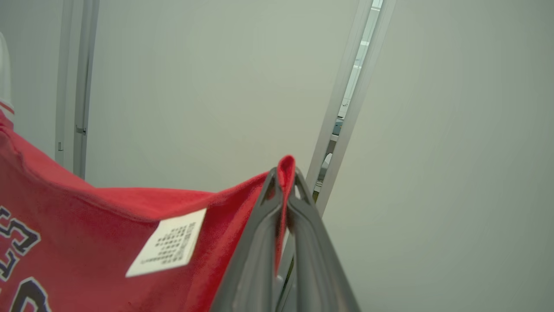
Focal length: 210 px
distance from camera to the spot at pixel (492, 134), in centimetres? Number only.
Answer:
52.4
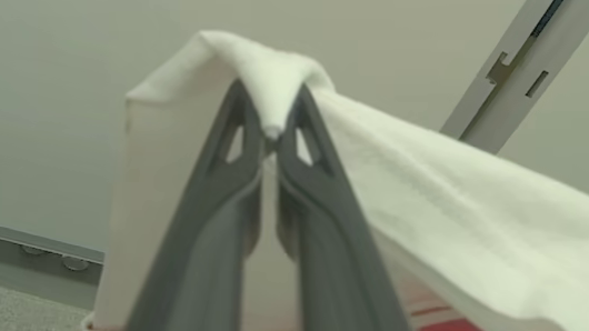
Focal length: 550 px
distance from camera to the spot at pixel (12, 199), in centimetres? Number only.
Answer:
62.2
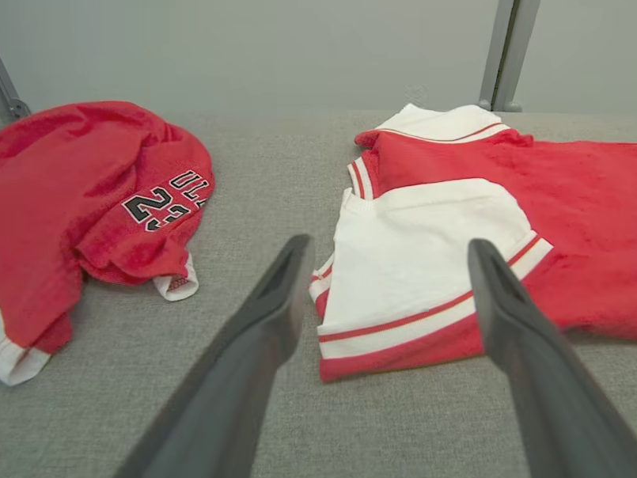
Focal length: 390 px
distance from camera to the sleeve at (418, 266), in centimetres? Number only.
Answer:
23.8
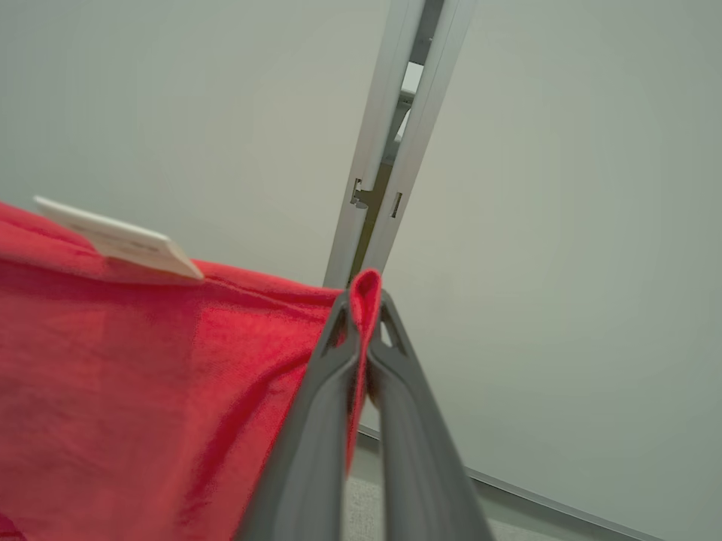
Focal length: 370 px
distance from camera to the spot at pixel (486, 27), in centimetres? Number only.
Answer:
40.8
